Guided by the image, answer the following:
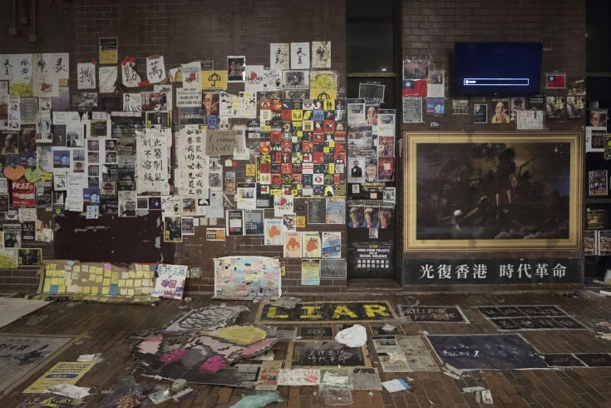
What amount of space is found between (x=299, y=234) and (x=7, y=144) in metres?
4.32

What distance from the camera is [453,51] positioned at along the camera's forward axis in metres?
5.58

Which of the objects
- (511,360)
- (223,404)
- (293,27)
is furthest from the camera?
(293,27)

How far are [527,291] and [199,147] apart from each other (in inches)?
196

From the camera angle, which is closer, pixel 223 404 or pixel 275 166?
pixel 223 404

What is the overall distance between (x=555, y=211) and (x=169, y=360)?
5.34m

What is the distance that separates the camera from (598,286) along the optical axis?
597 cm

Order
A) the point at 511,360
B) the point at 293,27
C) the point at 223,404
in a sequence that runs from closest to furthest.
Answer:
1. the point at 223,404
2. the point at 511,360
3. the point at 293,27

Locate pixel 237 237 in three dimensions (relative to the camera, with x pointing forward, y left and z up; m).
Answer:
(5.71, 0.95, -0.46)

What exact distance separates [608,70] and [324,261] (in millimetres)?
5151

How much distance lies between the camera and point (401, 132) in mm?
5685

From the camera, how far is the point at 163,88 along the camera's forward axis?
5564mm

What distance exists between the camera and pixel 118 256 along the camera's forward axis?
5.72 m

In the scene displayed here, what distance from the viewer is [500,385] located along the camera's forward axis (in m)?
3.59

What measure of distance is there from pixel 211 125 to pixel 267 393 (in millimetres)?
3538

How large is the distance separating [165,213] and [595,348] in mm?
5254

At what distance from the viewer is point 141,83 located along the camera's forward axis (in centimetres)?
557

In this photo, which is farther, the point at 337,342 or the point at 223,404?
the point at 337,342

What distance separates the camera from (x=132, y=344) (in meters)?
4.29

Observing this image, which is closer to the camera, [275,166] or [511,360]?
[511,360]

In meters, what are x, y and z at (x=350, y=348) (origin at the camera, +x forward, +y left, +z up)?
(4.23, -0.45, -1.45)

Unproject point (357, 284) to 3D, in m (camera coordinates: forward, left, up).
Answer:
(5.92, -0.74, -1.14)

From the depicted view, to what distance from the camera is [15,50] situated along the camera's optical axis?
5583mm
